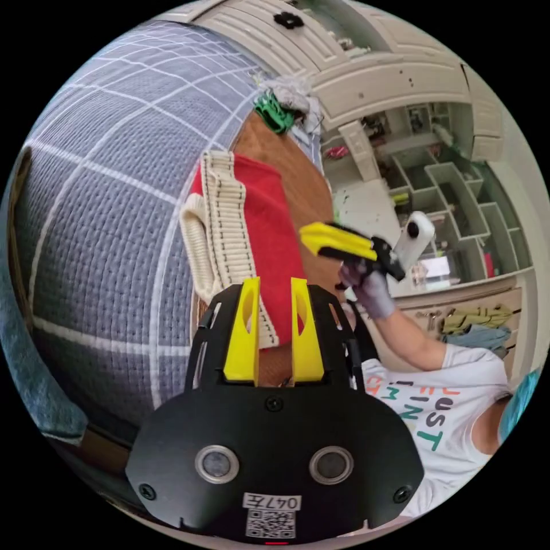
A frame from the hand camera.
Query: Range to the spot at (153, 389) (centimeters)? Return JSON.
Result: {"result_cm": 20.5}
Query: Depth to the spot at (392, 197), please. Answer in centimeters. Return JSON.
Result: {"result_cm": 238.1}
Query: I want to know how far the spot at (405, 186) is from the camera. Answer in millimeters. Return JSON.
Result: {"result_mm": 2199}
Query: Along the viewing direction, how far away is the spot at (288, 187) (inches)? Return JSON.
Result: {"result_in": 30.4}
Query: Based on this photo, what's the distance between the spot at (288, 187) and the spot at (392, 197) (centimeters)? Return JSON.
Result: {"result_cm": 287.9}
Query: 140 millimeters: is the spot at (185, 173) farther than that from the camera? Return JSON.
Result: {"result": true}
